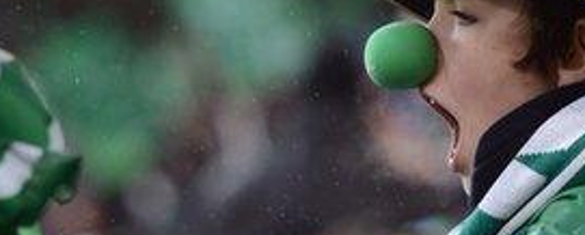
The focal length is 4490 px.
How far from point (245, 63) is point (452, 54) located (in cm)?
203

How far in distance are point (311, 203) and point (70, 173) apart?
0.35 metres

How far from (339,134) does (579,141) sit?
218cm

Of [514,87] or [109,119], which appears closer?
[514,87]

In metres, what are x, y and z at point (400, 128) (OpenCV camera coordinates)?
(0.13, 0.01, 5.40)

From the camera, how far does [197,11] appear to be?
5.52 m

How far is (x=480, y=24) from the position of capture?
349cm

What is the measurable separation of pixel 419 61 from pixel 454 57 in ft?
0.09

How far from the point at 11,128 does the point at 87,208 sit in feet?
0.47

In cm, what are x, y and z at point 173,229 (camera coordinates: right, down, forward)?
(-15, 14, 559)

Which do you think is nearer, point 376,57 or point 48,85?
point 376,57

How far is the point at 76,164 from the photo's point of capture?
567 cm

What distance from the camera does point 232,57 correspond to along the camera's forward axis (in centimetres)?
551

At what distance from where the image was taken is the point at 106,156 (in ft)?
18.5

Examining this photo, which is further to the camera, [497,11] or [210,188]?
[210,188]

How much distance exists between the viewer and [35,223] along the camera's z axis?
568cm

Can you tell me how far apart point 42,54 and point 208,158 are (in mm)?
274

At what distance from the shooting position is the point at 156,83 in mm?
5573

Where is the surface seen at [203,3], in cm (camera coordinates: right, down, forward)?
(-11, -14, 551)

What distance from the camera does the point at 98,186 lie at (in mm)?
5654

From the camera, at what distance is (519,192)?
3.26 meters
